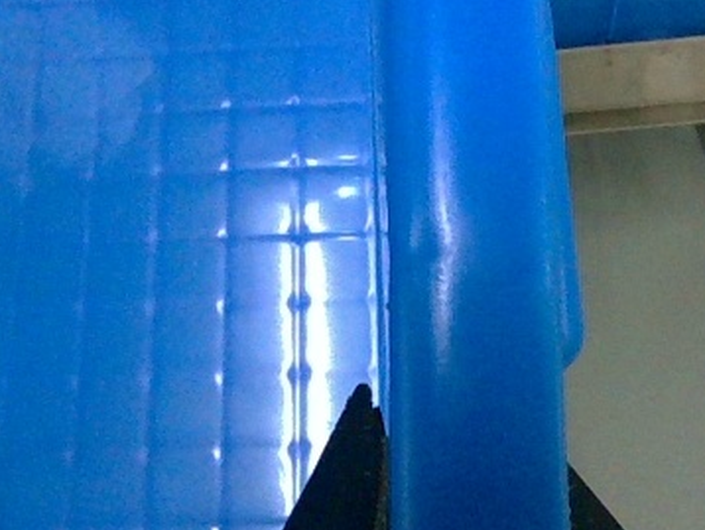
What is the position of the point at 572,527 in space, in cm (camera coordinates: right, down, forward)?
(2.0, 2.4, 7.1)

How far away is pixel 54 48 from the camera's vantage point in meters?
0.255

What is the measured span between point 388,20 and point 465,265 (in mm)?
27

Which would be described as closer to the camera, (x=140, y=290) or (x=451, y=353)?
(x=451, y=353)

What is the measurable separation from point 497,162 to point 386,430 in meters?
0.029

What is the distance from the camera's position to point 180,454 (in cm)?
22.3

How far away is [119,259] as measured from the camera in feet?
0.779

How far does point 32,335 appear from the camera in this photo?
0.767ft

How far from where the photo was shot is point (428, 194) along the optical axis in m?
0.076

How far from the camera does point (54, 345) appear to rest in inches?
9.15

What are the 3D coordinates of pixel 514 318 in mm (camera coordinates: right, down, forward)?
(15, 5, 73)

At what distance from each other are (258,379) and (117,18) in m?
0.128

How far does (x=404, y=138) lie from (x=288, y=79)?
7.10 inches

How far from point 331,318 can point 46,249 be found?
0.090m

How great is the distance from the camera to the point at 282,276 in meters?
0.234

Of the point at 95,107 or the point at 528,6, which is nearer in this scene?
the point at 528,6

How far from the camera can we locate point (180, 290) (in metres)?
0.234

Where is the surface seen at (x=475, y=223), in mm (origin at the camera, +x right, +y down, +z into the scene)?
(12, -4, 75)

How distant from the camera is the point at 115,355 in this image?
23.0 cm

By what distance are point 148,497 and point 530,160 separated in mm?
179
